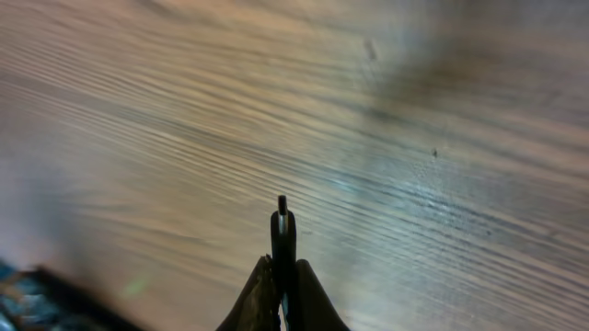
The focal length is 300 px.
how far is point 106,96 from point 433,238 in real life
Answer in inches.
8.6 in

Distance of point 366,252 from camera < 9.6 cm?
No

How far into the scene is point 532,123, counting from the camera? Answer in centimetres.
10.6 cm

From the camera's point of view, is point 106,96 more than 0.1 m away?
Yes

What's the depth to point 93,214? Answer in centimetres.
28.6 cm

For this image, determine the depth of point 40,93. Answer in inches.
9.2 in

